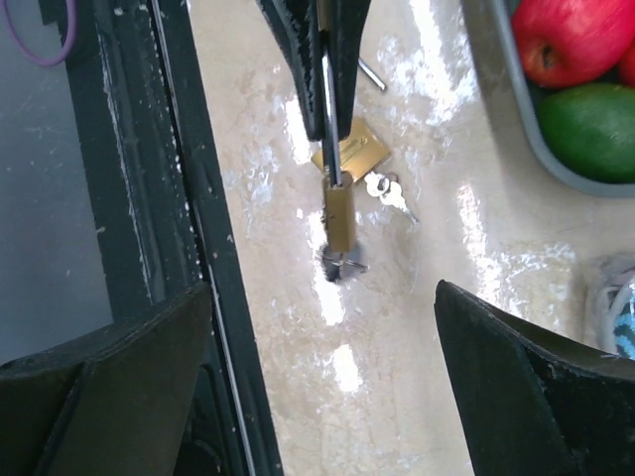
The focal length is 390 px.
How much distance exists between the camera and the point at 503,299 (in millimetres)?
329

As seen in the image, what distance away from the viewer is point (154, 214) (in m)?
0.400

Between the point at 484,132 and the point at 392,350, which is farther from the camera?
the point at 392,350

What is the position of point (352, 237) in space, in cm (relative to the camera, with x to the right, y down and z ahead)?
(1.1, -0.3, 15.3)

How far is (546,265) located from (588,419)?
29.5 centimetres

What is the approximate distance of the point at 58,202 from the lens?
0.423 meters

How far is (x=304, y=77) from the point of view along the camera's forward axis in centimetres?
13.3

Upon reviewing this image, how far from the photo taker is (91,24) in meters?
0.409

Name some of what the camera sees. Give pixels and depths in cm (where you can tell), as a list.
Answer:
- brass padlock [338, 218]: 14.7 cm
- ring [342, 262]

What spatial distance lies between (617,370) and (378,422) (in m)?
0.323

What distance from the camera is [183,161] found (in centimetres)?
39.8

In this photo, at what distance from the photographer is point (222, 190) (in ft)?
1.296

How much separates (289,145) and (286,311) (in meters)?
0.159

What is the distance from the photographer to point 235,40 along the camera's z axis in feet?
1.247

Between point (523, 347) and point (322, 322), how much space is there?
29.1 cm

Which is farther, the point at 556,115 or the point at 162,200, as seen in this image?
the point at 162,200

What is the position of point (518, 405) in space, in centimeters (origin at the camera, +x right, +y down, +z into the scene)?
(4.2, 3.5, 8.4)
